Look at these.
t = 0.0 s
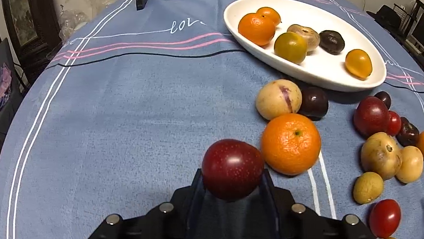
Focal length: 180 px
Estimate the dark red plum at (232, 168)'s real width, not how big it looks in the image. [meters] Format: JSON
{"estimate_m": 0.035}
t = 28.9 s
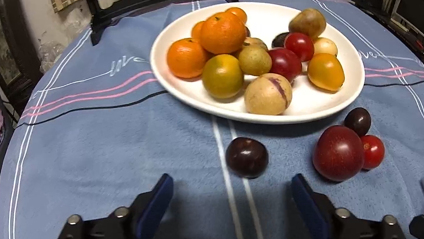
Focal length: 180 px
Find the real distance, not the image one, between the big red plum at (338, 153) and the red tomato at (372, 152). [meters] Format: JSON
{"estimate_m": 0.042}
